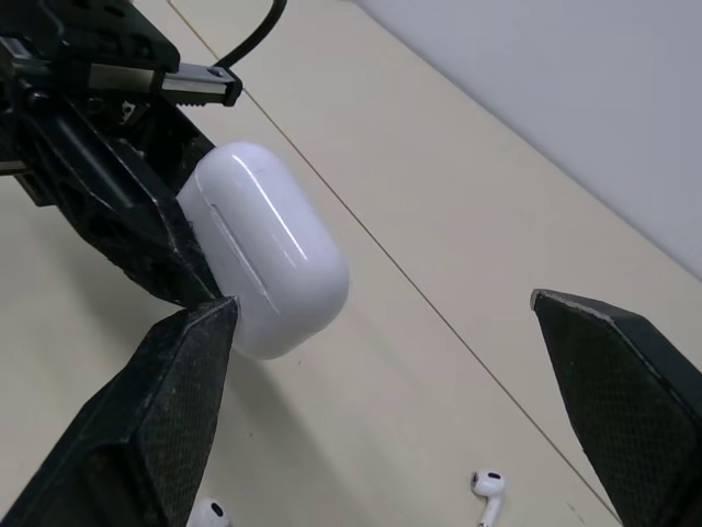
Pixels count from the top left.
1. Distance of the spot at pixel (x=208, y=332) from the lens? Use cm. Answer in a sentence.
The z-distance from the camera to the spot at pixel (x=208, y=332) is 8.3 centimetres.
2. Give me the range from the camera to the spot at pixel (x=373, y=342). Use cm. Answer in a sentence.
The distance between the lens and the spot at pixel (x=373, y=342) is 28.3 centimetres.
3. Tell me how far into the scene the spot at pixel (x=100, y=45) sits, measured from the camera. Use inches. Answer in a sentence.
Along the camera's viewing axis, the spot at pixel (x=100, y=45) is 4.5 inches out.
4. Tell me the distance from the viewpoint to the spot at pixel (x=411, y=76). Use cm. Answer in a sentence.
Seen from the camera, the spot at pixel (x=411, y=76) lies at a depth of 64.4 centimetres.
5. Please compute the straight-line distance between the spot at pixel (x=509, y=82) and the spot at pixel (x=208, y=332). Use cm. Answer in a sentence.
The 3D distance between the spot at pixel (x=509, y=82) and the spot at pixel (x=208, y=332) comes to 66.5 centimetres.
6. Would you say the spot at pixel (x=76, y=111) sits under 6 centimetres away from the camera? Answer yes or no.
No.
